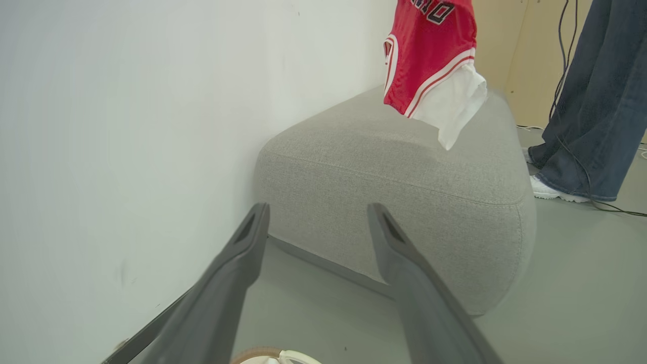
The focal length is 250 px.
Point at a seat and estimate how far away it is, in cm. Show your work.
Position in the image: (405, 167)
Edge pixels: (265, 145), (535, 218)
Apparent size = √((535 - 265)² + (218 - 145)²) = 280 px
Real size ≈ 51.5 cm
Distance = focal length × real size / apparent size = 250 × 51.5 / 280 = 46.0 cm
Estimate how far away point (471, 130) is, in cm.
52.5
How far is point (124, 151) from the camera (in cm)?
37.9
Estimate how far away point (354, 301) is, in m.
0.57
